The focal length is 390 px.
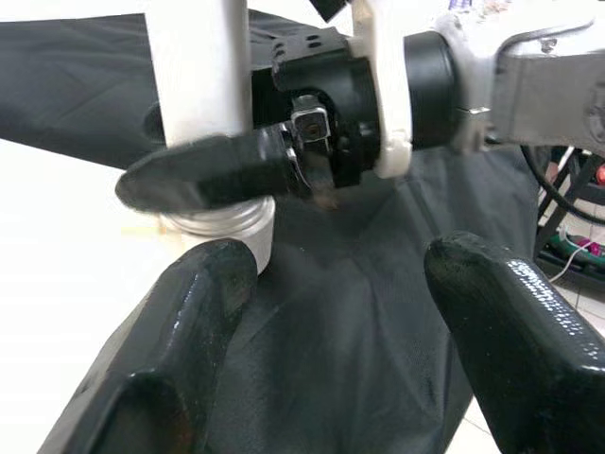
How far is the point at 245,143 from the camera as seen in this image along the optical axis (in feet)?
0.414

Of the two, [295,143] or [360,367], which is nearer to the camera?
[295,143]

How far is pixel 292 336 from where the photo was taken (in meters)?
0.186

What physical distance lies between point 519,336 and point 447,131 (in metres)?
0.102

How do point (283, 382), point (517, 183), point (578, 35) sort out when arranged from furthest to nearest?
point (517, 183) → point (283, 382) → point (578, 35)

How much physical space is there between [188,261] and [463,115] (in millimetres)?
113

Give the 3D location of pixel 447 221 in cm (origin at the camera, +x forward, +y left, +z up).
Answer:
(27.4, -10.1, 0.4)

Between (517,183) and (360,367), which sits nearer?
(360,367)

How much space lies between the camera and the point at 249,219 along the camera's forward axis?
16.5 centimetres

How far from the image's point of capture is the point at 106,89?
361 millimetres

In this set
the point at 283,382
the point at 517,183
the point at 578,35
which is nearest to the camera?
the point at 578,35

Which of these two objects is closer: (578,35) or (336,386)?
(578,35)

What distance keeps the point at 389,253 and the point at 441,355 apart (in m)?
0.069

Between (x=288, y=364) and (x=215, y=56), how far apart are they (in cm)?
13.0

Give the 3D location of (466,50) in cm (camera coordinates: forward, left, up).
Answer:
(13.2, -5.5, 6.1)

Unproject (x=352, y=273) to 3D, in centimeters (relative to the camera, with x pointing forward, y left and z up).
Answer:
(22.2, -2.7, -2.7)

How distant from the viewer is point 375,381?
17.4 centimetres

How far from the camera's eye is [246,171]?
127mm

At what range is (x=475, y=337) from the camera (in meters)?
0.075

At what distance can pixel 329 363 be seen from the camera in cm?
17.8

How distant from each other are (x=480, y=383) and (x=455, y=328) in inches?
0.52

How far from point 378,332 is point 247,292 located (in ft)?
0.378

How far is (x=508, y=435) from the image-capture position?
0.066 meters
